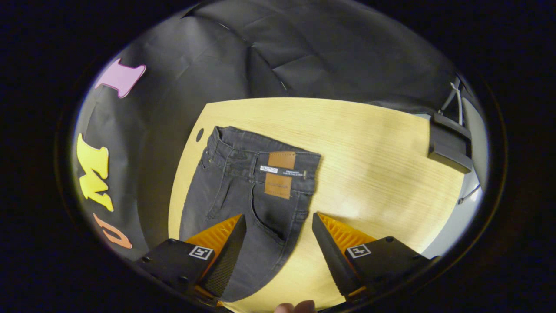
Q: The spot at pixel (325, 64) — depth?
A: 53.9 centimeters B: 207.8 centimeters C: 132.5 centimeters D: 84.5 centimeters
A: A: 53.9 centimeters
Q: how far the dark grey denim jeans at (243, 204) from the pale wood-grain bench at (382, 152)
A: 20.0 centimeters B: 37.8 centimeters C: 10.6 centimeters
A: A: 20.0 centimeters
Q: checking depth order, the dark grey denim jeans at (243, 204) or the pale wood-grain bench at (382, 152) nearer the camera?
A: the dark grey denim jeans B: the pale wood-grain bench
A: B: the pale wood-grain bench
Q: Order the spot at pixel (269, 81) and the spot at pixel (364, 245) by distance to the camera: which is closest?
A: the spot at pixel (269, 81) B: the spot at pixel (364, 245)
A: B: the spot at pixel (364, 245)
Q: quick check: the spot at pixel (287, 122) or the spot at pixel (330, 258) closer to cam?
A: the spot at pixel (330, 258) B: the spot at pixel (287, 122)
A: A: the spot at pixel (330, 258)
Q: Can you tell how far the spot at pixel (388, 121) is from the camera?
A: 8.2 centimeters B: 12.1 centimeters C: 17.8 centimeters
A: B: 12.1 centimeters
